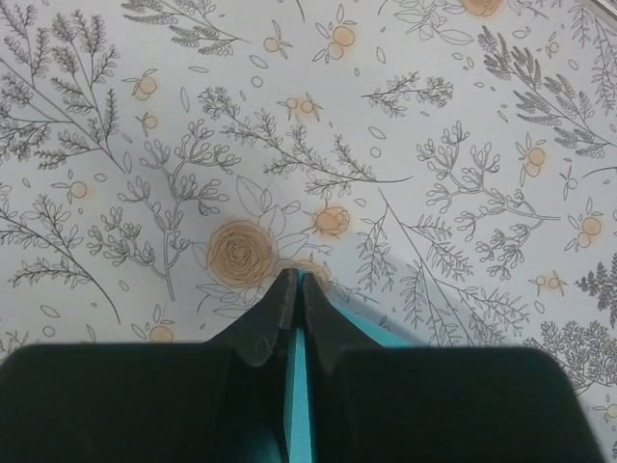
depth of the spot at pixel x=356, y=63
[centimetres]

22.0

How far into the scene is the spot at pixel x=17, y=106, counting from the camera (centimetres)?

20.4

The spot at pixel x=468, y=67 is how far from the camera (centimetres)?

22.6

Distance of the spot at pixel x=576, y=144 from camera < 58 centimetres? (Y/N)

Y.

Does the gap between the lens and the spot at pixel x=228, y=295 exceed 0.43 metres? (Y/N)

N.

